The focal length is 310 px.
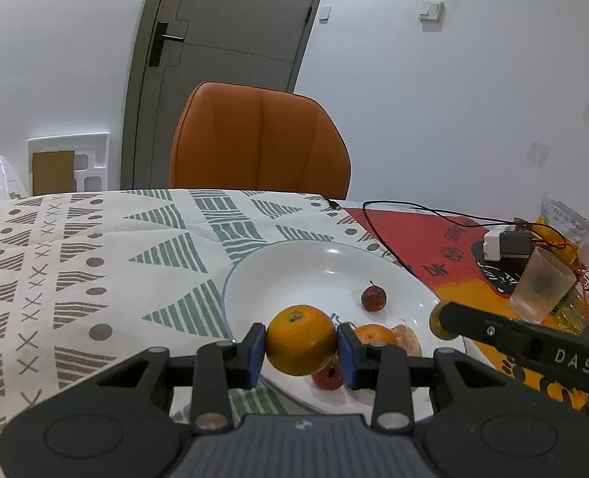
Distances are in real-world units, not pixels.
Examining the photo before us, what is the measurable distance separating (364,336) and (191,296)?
0.484 ft

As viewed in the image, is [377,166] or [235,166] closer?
[235,166]

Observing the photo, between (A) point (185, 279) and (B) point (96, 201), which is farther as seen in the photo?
(B) point (96, 201)

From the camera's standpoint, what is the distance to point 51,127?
1.103 metres

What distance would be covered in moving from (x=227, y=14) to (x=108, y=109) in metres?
0.745

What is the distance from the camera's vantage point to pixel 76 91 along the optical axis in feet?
3.568

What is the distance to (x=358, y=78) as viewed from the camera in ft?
3.843

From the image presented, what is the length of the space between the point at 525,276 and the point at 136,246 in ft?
1.710

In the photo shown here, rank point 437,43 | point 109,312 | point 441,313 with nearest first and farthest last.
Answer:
point 441,313
point 109,312
point 437,43

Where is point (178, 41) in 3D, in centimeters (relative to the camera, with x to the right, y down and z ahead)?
(-56.1, -96.0, 120.3)

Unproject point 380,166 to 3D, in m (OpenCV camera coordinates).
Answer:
(0.320, -0.274, 1.111)

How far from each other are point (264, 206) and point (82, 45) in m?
1.395

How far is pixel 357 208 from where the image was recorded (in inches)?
21.87

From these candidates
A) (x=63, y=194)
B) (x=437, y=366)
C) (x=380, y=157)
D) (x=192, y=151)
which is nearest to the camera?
(x=437, y=366)

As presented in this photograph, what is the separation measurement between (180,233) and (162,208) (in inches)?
2.73

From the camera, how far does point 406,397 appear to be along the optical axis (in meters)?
0.066

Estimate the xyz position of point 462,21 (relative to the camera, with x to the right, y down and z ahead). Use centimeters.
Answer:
(52.5, -70.6, 69.8)

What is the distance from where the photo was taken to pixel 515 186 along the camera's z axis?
0.659 meters

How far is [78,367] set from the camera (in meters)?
0.161

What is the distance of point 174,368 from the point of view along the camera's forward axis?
0.087 metres

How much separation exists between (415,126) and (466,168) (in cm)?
24.9

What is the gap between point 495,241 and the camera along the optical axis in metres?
0.504

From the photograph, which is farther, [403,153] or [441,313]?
[403,153]
